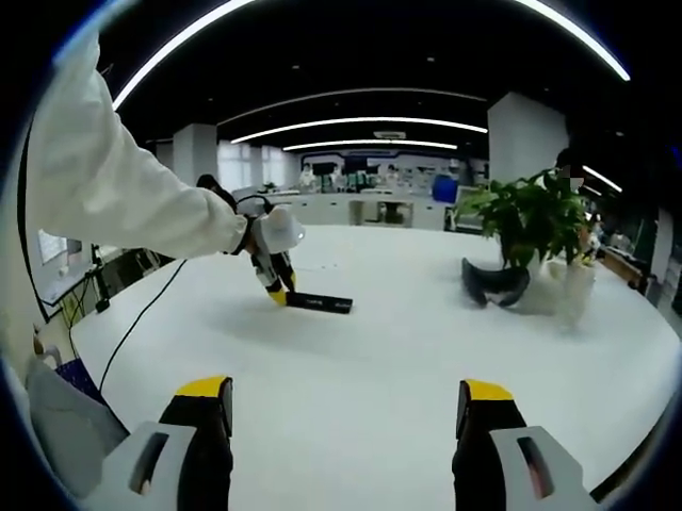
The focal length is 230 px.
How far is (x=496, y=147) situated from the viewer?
6.882ft

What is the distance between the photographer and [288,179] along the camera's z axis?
4.824 meters

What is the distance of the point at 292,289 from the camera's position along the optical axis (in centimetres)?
46.9

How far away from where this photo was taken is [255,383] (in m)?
0.271

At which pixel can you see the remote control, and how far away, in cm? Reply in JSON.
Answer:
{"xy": [318, 303], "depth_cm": 44.3}

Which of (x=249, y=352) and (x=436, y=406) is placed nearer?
(x=436, y=406)

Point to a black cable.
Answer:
(145, 310)

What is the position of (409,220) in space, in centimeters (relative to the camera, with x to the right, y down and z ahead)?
(83.7, -65.6, 266.2)

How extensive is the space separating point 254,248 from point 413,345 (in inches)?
12.27

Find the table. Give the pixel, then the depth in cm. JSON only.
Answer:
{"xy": [426, 351], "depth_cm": 32.2}

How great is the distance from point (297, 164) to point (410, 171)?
262.2 centimetres

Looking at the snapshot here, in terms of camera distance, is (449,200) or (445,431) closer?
(445,431)

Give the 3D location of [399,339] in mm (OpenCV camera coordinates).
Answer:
(94, 109, 355)

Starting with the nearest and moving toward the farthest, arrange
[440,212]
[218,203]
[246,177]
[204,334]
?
1. [218,203]
2. [204,334]
3. [440,212]
4. [246,177]

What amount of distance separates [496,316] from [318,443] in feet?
1.336

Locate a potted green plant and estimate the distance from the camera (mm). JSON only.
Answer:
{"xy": [530, 218], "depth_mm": 341}

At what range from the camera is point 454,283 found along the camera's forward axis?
52.8cm

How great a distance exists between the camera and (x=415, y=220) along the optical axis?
8.169ft

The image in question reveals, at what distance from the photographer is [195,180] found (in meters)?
2.836

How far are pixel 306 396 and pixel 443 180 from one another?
2.897 m

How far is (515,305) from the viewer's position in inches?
16.28
